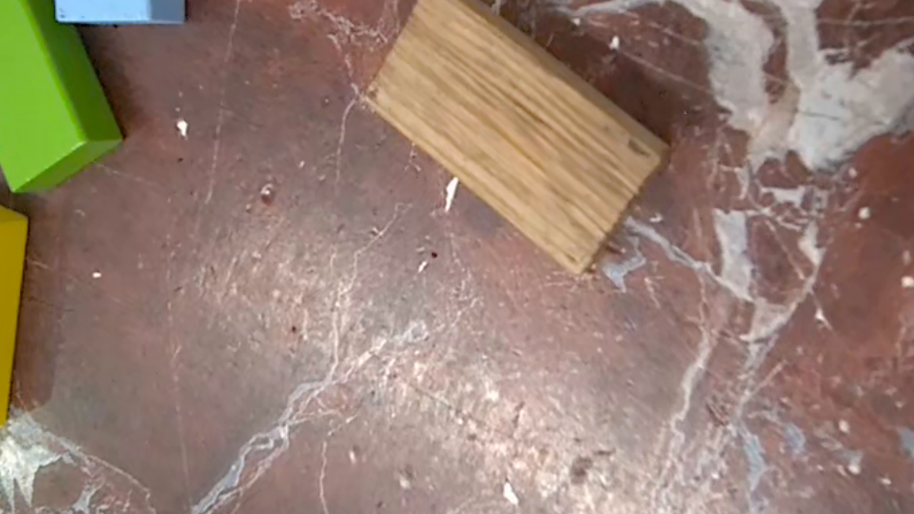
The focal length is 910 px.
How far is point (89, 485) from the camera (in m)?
0.260
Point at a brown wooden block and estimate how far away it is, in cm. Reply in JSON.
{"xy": [481, 101], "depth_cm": 18.8}
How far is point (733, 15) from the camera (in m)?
0.183
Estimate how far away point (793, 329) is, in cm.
18.6
